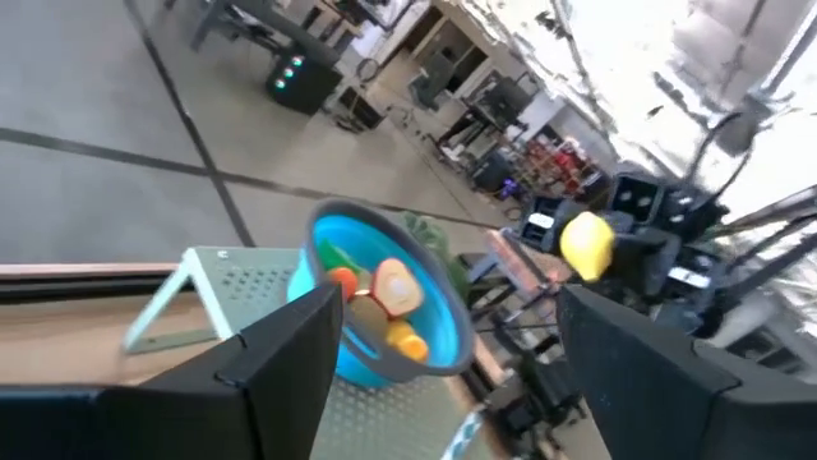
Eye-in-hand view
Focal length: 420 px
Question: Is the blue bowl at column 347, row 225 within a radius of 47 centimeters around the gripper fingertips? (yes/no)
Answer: Yes.

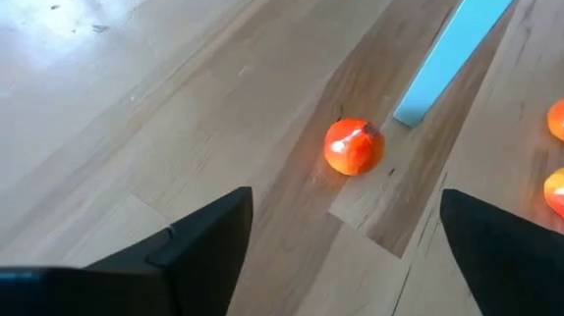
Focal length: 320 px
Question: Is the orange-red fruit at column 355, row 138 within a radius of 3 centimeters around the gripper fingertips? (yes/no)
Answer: No.

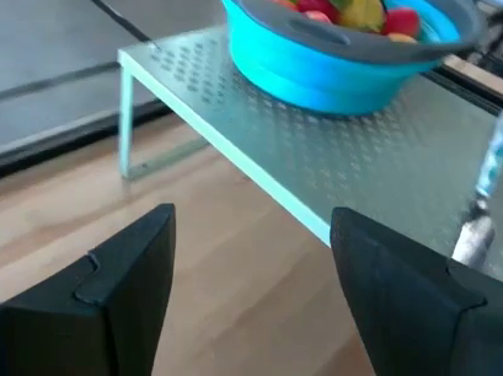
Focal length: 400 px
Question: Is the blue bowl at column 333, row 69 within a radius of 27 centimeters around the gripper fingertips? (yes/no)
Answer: Yes.

